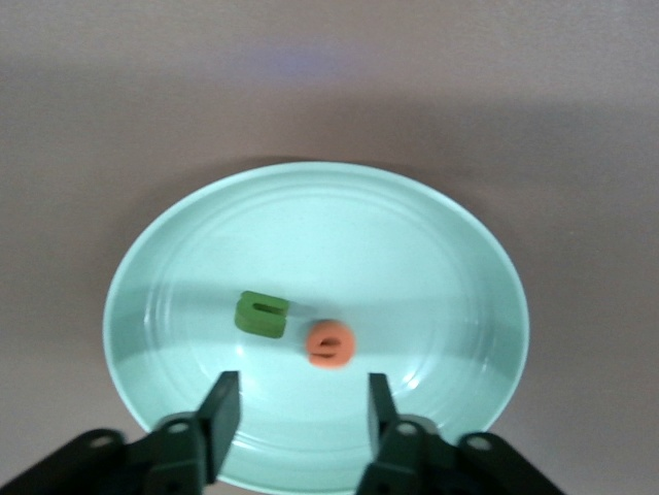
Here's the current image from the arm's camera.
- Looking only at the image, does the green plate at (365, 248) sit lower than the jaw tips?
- No
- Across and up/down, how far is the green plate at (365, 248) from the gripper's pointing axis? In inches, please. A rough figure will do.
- 1 in right, 2 in up
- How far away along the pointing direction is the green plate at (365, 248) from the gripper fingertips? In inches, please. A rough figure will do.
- About 1 in
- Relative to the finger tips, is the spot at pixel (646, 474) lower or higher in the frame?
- Lower
